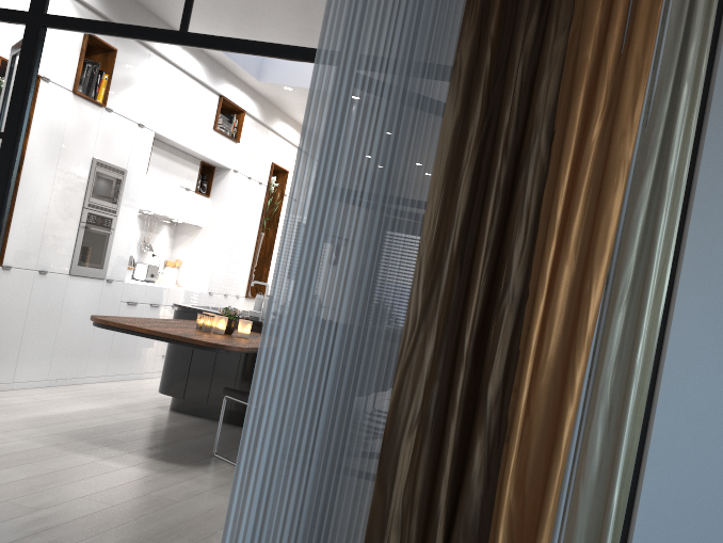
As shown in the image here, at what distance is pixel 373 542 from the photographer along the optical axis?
3.05m

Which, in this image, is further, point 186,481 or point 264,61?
point 264,61

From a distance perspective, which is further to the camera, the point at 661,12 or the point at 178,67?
the point at 178,67

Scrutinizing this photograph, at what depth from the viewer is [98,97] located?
788 centimetres

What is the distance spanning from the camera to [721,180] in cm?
311

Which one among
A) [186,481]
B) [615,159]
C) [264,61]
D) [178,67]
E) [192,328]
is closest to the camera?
[615,159]

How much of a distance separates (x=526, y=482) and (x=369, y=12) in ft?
5.69

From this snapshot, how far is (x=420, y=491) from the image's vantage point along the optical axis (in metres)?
3.12

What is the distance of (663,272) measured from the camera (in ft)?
10.1

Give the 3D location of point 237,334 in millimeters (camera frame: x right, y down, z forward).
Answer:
(-907, 459, 6906)

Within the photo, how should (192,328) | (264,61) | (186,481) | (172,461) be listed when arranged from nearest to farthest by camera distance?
(186,481) < (172,461) < (192,328) < (264,61)

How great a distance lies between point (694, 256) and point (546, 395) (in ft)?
2.20

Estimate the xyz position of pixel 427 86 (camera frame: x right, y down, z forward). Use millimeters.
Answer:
(232, -652, 3335)

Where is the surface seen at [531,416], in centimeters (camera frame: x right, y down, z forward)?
(56, 48, 310)

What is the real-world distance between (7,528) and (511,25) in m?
2.86

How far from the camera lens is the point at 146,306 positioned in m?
9.39

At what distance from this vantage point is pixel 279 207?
12.6m

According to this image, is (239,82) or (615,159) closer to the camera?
(615,159)

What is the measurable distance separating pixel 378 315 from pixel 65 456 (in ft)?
9.69

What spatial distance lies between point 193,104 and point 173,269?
208 cm

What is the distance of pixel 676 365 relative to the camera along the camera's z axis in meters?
3.11

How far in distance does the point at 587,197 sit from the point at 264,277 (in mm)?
9698

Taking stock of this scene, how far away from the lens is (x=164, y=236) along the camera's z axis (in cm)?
1069
